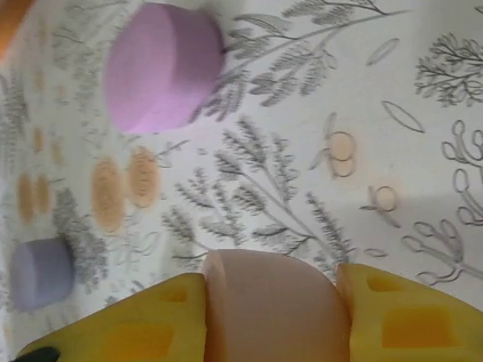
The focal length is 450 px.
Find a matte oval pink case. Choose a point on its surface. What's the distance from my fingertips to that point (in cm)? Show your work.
Where the fingertips would meet: pixel (272, 294), depth ≈ 9.3 cm
Matte oval pink case: pixel (269, 319), depth ≈ 6.9 cm
Ahead = object depth - fingertip depth = 6.9 - 9.3 = -2.4 cm
Right of the fingertips ≈ -0.1 cm
Down from the fingertips ≈ -0.6 cm
Distance = √(ahead² + right² + down²) = √((-2.4)² + (-0.1)² + (-0.6)²) = 2.5 cm
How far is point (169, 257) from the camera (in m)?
0.201
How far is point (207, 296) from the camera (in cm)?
7.9
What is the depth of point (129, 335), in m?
0.066
